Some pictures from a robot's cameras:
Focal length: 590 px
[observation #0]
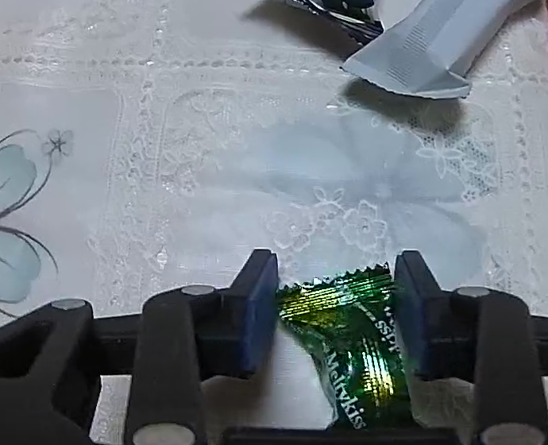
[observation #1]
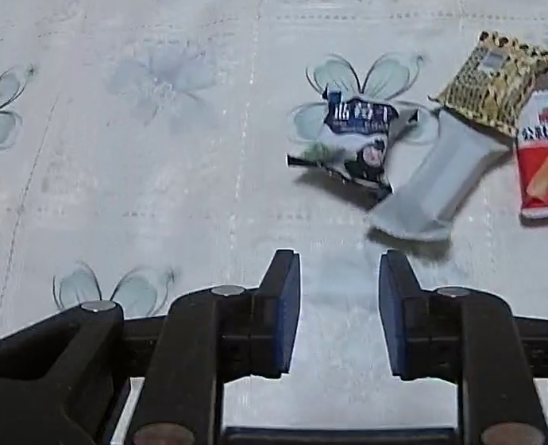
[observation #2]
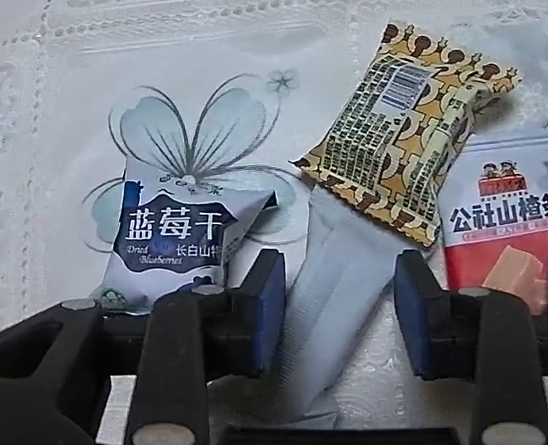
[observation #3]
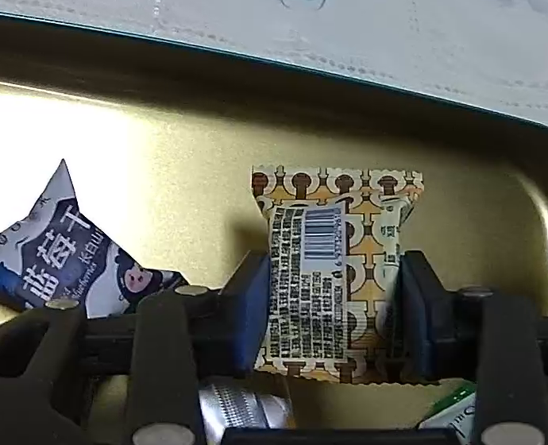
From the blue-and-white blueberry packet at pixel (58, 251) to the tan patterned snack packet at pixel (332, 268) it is 8cm.
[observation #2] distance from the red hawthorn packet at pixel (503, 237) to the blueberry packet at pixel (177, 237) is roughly 10cm
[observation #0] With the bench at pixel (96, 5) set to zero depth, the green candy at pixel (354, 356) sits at -5cm.
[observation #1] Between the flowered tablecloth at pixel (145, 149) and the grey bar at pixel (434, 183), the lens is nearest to the grey bar.
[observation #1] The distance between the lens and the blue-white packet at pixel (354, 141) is 28cm.
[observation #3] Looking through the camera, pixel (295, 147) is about 22cm away.
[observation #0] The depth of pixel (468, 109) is 19cm.
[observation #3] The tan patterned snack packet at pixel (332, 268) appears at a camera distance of 15cm.
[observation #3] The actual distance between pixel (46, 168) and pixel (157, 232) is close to 4cm.
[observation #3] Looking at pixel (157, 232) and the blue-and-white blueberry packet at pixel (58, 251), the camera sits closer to the blue-and-white blueberry packet at pixel (58, 251).
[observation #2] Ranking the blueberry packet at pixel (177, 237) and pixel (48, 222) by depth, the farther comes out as pixel (48, 222).
